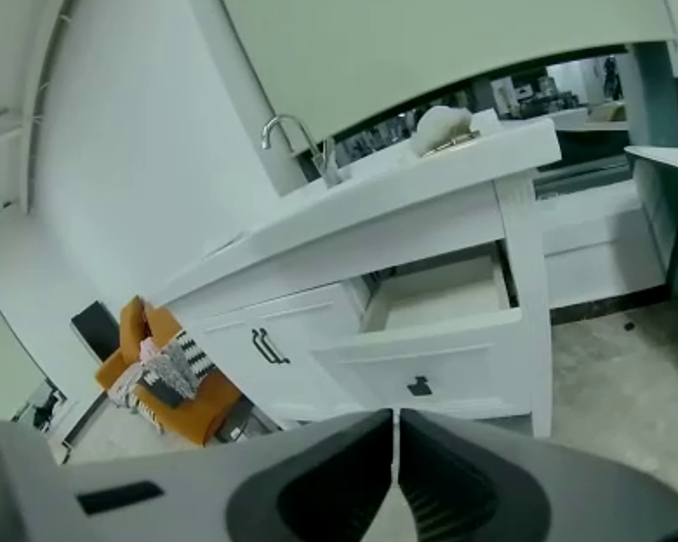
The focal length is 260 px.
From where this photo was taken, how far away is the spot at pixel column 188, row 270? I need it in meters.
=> It's 0.589 meters away.
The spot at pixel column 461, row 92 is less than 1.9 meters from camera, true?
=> Yes
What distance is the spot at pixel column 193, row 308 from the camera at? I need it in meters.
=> Looks like 0.734 meters.
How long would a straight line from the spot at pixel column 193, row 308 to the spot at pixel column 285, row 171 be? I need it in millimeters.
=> It's about 643 millimeters.
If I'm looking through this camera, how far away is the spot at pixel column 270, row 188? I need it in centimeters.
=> About 100.1 centimeters from the camera.
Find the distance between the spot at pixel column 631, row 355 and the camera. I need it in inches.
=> Roughly 20.0 inches from the viewpoint.
